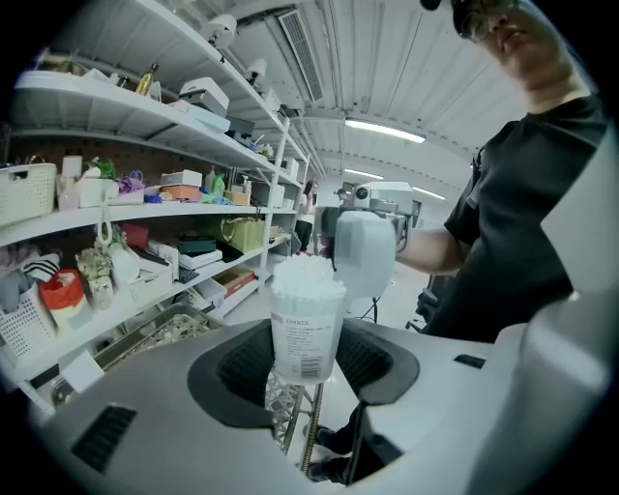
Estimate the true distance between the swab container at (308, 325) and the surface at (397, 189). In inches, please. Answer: 7.7
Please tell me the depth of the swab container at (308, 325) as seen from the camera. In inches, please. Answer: 3.1
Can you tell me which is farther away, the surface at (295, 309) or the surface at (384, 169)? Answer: surface at (384, 169)
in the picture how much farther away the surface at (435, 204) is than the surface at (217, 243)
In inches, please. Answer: 102.5
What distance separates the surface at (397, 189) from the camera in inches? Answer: 6.7
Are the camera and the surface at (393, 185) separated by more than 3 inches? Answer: Yep
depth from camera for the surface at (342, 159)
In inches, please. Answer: 142.6
